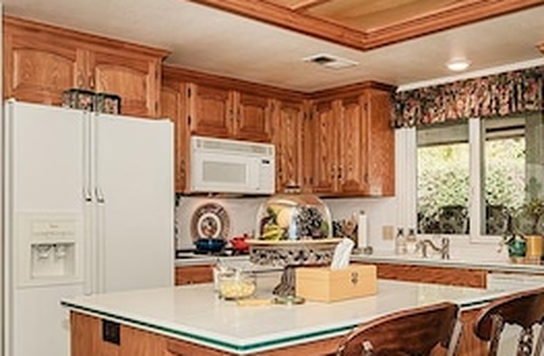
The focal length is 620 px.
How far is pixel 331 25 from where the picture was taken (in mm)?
3790

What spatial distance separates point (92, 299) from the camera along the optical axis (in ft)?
7.56

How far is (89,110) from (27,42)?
0.49 meters

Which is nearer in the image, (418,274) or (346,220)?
(418,274)

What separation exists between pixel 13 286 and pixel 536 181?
3462 mm

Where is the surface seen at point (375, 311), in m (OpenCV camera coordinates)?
(0.33, 0.43, 1.96)

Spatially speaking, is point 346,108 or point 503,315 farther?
point 346,108

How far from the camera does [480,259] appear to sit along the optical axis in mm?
4500

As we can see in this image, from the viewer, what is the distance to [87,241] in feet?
11.3

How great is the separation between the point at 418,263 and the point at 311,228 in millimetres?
2051

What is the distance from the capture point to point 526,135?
4477mm

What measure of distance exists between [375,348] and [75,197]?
95.2 inches

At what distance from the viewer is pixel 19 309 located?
3181 mm

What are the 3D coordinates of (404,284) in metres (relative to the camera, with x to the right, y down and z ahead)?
(0.60, 0.49, 2.78)

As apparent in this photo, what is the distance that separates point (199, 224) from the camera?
5.18m

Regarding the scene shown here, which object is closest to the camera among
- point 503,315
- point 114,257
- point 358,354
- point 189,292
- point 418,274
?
point 358,354

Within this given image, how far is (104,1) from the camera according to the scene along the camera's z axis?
3.21 metres

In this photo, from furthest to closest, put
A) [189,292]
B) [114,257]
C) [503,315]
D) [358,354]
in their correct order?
1. [114,257]
2. [189,292]
3. [503,315]
4. [358,354]

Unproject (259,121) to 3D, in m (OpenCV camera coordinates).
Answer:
(-0.10, -0.46, 5.25)

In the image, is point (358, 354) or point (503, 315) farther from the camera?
point (503, 315)

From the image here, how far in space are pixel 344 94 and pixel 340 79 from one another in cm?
32

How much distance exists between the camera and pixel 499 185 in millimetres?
4619

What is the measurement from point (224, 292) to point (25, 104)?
1.73 metres
